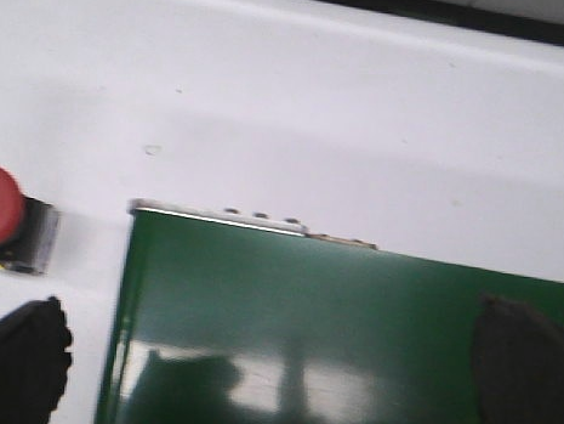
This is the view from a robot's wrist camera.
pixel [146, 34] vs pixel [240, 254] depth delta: 9.7 cm.
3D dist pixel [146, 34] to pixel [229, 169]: 9.9 cm.
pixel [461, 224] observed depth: 34.7 cm.
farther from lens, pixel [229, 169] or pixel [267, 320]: Pixel [229, 169].
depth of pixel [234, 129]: 34.8 cm.
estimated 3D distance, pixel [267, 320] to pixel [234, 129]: 13.4 cm.
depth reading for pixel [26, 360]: 9.0 cm.
